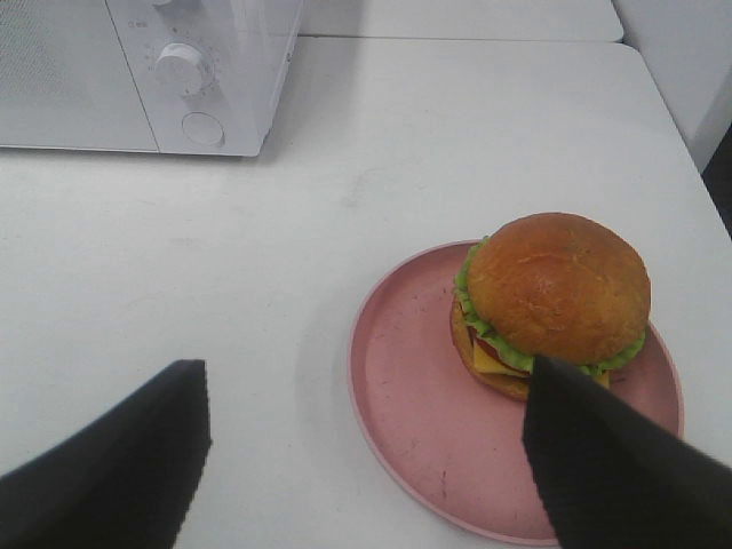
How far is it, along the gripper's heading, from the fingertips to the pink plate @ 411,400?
21.7 cm.
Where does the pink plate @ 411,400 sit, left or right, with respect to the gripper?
Right!
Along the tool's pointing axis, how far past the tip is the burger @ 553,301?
About 18.4 cm, forward only.
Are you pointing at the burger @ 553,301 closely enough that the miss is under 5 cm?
Nope
